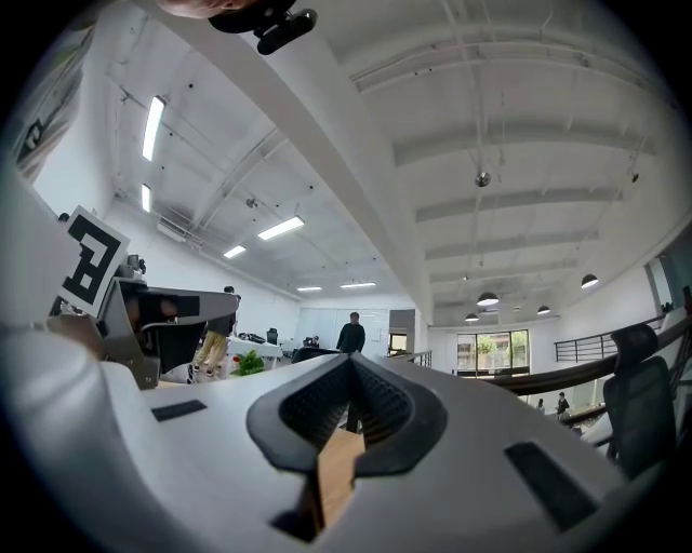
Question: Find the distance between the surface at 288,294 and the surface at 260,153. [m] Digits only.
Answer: 5.72

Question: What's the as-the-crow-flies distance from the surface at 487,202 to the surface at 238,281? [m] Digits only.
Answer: 7.88

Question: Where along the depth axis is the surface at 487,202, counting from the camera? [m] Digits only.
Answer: 2.52

